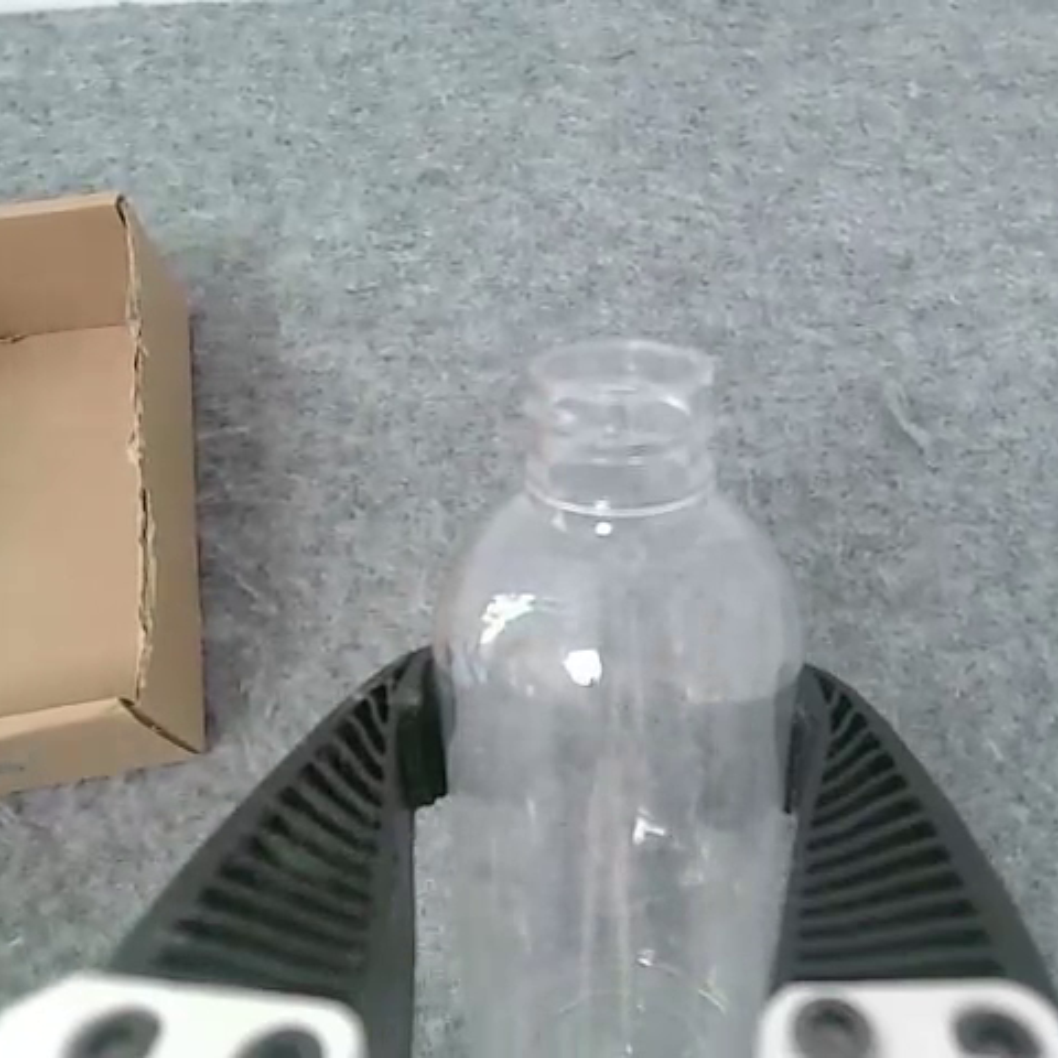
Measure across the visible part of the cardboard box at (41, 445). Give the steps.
Actual size ≈ 16.0 cm
Edge pixels: (32, 204), (55, 781)
Size in the image = sqrt((55 - 32)^2 + (781 - 204)^2) = 577 px
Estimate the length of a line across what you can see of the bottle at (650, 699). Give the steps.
Actual size ≈ 4.4 cm
Edge pixels: (444, 699), (792, 699)
Size in the image = 792 - 444 = 348 px
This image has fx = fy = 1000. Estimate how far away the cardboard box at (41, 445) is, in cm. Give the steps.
Distance from the camera = focal length * actual size / size in the image = 1000 * 16.0 / 577 = 27.7 cm
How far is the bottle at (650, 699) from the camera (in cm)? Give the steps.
Distance from the camera = focal length * actual size / size in the image = 1000 * 4.4 / 348 = 12.6 cm
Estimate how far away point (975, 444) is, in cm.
30.9
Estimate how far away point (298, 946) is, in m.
0.085
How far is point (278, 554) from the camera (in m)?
0.296
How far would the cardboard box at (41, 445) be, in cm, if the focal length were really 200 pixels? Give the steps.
Distance from the camera = focal length * actual size / size in the image = 200 * 16.0 / 577 = 5.5 cm
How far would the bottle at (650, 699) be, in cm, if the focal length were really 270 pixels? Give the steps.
Distance from the camera = focal length * actual size / size in the image = 270 * 4.4 / 348 = 3.4 cm
